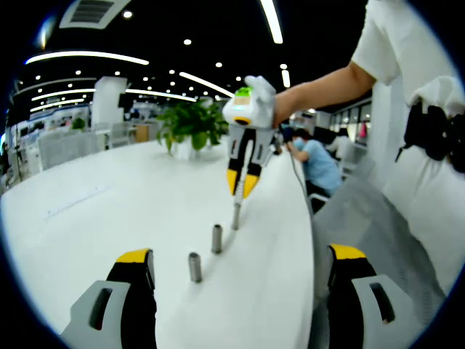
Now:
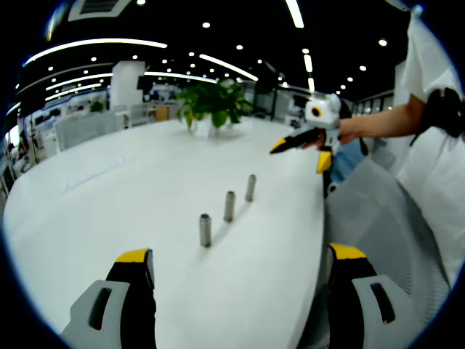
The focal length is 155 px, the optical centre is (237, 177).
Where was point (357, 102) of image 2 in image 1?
[335, 113]
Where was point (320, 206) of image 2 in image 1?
[308, 225]
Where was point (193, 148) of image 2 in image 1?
[174, 173]
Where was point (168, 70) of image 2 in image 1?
[149, 88]
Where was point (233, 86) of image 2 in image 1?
[212, 107]
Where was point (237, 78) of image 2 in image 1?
[215, 96]
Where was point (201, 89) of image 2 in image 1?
[181, 111]
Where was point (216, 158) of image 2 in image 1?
[198, 184]
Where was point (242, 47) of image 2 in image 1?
[221, 65]
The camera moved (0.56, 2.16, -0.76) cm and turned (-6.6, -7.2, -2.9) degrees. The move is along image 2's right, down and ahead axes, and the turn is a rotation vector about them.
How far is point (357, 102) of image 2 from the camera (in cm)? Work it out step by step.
Match in image 1: (335, 113)
Lens distortion: too large to triangulate
Depth ≈ 424.5 cm
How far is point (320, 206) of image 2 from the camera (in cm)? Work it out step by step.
Match in image 1: (308, 225)
Lens distortion: too large to triangulate
Depth ≈ 32.9 cm
